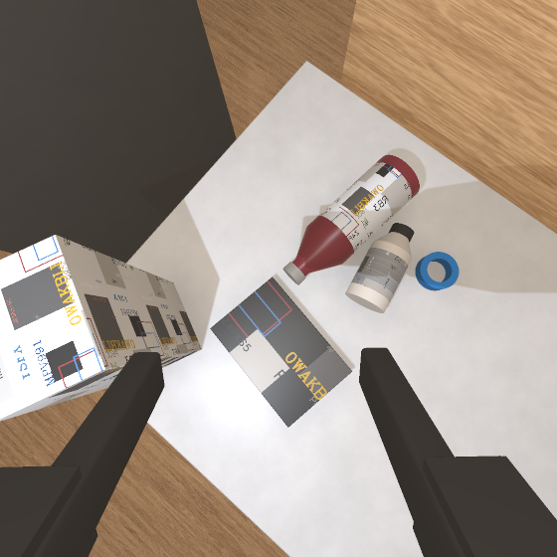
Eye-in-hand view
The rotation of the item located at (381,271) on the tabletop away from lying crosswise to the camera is 61 degrees.
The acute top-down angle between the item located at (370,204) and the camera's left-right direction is 43 degrees.
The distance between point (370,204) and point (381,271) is 0.083 metres.
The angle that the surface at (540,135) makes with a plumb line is 0 degrees.
